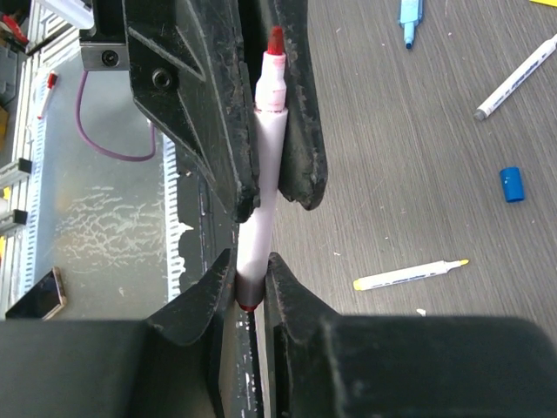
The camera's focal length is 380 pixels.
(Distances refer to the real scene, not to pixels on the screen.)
1. How much is the distance from the spot at <265, 371> to the spot at <147, 212>? A rough figure will do.
roughly 0.30 metres
2. Which is closer to the camera if you compare the spot at <147, 212> and the spot at <90, 47>?
the spot at <90, 47>
3. Say the depth of the spot at <150, 219>. A rough figure will do.
roughly 0.58 metres
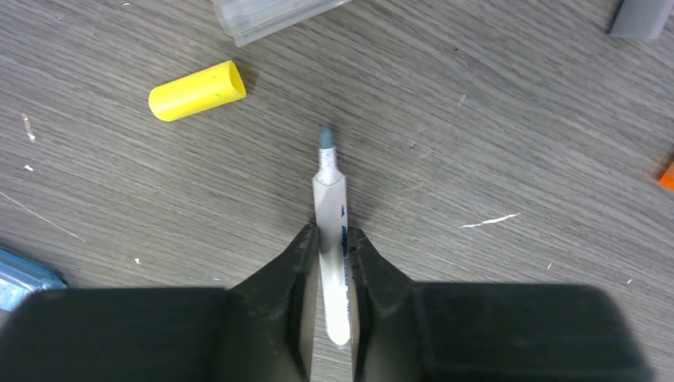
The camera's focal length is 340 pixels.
4. How much is the distance from the spot at <147, 30> to the spot at <32, 199>? A rough figure will do.
roughly 0.09 metres
5. Which is closer to the camera if you compare the spot at <637, 290> and the spot at <402, 68>?
the spot at <402, 68>
6. Say the depth of the spot at <68, 257>. A rough figure will do.
roughly 0.16 metres
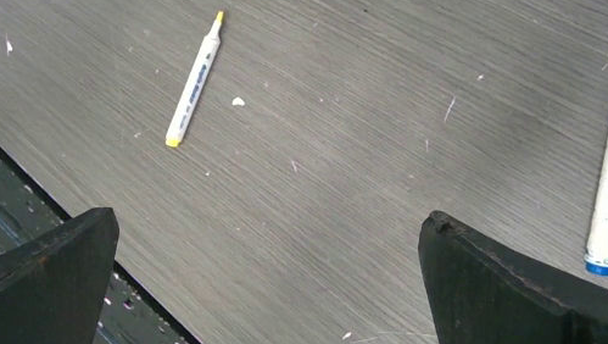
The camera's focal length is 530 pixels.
7. How much is the distance from the spot at <547, 81> to the spot at <165, 114>? A rough figure will do.
roughly 0.28 metres
8. Which is closer to the camera if you compare the spot at <497, 258> and the spot at <360, 298>?
the spot at <497, 258>
9. Say the depth of the spot at <541, 127>. A rough figure will do.
roughly 0.30 metres
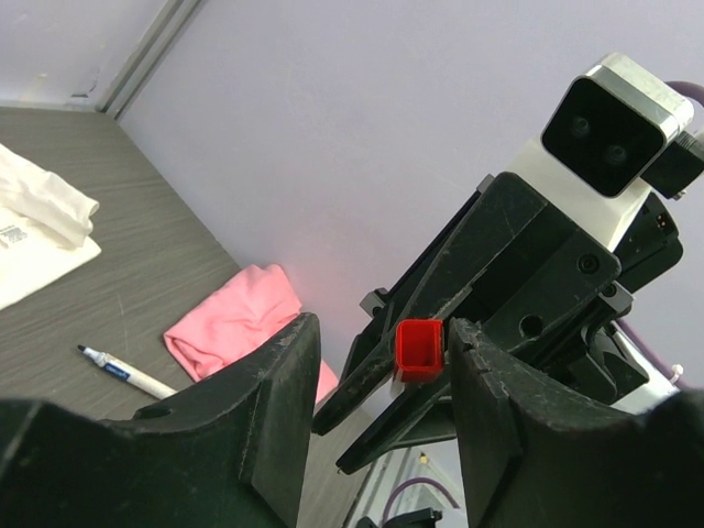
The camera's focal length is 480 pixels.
10. How much is the distance from the spot at <549, 277> to the spot at <380, 334>? A rough figure will do.
roughly 0.08 metres
11. Which is closer to the camera if you compare the spot at <21, 481> and the spot at <316, 106>?
the spot at <21, 481>
12. Say the depth of the spot at <50, 366>. A rough figure will do.
roughly 0.48 metres
